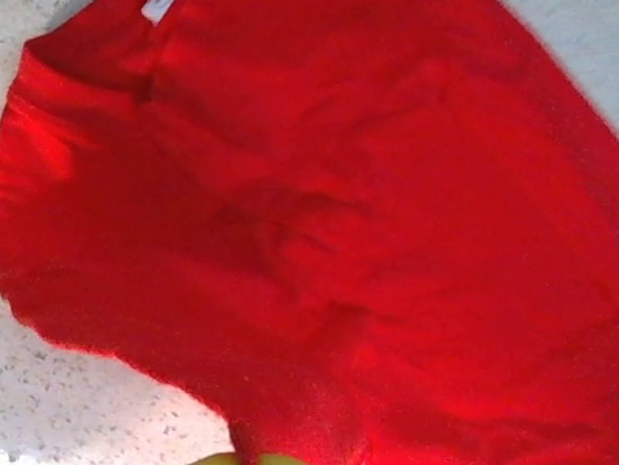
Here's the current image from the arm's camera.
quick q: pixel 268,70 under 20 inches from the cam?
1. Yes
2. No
1. Yes
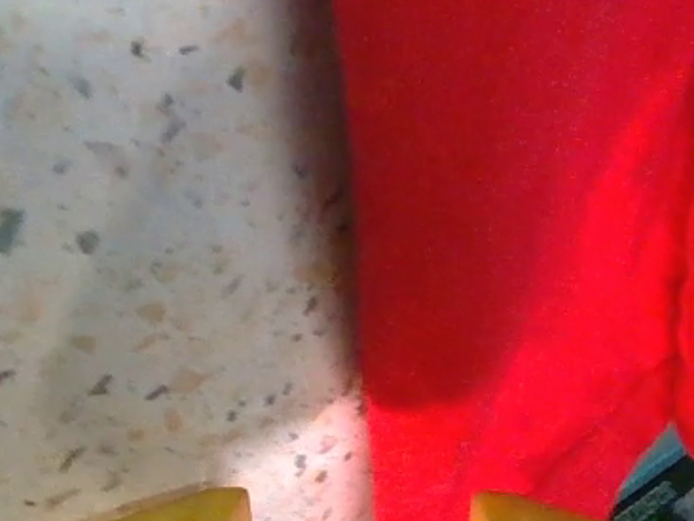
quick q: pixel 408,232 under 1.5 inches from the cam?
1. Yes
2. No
2. No
